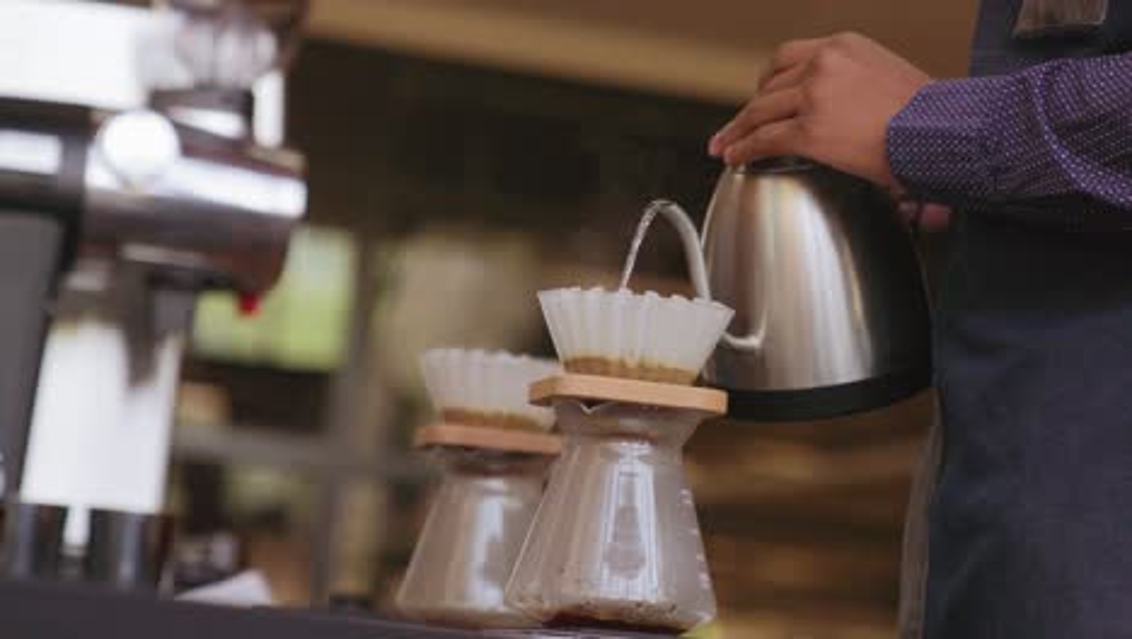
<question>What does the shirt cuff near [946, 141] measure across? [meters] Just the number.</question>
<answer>0.067</answer>
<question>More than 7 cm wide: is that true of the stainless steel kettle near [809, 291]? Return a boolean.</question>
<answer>True</answer>
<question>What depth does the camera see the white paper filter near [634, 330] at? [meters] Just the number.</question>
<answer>1.878</answer>
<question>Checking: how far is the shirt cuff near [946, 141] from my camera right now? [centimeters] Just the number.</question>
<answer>192.0</answer>
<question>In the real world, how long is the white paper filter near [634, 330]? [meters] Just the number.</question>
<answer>0.107</answer>
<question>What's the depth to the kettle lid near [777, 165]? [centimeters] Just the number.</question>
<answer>209.4</answer>
